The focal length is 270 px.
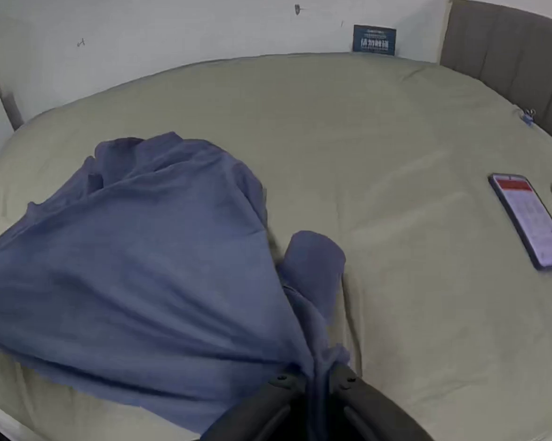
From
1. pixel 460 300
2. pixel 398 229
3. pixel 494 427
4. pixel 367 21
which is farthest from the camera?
pixel 367 21

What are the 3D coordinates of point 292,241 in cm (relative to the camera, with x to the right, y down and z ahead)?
(1.5, 1.9, 23.8)

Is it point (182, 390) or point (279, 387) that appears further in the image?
point (182, 390)

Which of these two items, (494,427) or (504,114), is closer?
(494,427)

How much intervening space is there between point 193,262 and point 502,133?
0.561 metres

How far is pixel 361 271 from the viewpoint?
226 millimetres

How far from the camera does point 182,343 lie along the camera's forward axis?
19.1cm

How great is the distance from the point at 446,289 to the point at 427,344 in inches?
2.32

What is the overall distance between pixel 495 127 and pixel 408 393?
51.7cm

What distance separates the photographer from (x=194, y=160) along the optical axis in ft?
1.023

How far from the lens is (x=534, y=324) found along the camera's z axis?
157 millimetres

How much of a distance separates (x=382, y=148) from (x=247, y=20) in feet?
2.987

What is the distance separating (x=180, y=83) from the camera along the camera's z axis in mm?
730

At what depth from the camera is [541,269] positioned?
0.631 ft

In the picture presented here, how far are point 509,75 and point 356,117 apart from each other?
0.506 meters

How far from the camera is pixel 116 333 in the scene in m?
0.200

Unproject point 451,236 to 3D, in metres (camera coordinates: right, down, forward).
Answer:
(0.184, 0.013, 0.241)

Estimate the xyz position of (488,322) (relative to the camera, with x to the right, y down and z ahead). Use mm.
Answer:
(186, 88, 172)

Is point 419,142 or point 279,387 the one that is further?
point 419,142

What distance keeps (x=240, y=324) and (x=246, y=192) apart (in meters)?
0.146

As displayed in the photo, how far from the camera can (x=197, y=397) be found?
16.2 cm

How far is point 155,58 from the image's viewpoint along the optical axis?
3.170 ft

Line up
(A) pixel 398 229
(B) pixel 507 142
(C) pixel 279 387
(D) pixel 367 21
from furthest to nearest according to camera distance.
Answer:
(D) pixel 367 21 > (B) pixel 507 142 > (A) pixel 398 229 > (C) pixel 279 387
